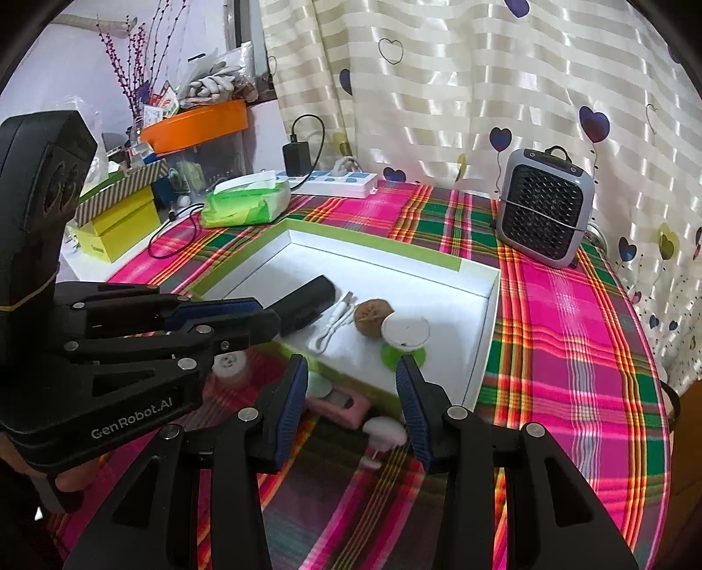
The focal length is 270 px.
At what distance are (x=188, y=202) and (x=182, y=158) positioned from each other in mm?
105

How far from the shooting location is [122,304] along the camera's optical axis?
100 mm

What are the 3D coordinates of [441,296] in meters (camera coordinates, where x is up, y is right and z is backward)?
(-0.002, 0.085, -0.240)

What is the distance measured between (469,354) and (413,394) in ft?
0.403

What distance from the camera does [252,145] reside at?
1.897ft

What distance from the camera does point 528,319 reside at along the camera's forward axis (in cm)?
21.2

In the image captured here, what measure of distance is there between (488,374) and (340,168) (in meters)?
0.425

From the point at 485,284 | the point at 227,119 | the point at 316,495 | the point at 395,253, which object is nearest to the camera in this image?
the point at 316,495

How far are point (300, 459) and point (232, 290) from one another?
7.22 inches

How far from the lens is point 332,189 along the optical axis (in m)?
0.443

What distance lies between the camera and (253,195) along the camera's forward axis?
375 millimetres

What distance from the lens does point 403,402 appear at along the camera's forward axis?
0.333 ft

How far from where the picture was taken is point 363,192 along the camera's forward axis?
0.429 metres

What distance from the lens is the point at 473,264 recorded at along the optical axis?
0.726ft

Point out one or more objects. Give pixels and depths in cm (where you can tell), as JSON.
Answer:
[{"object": "white plug", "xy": [384, 432], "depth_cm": 13.4}, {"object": "grey mini heater", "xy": [544, 206], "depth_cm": 24.1}, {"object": "green-and-white spool", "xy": [406, 337], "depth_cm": 16.9}, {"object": "white cable", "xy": [333, 326]}, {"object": "black block", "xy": [307, 298], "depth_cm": 21.3}, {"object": "power strip", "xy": [338, 182], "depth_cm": 43.8}]

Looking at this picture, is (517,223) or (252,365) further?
(517,223)

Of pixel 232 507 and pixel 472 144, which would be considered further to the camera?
pixel 472 144

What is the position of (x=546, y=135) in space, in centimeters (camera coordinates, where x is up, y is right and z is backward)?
(26.6, 33.2, -30.3)
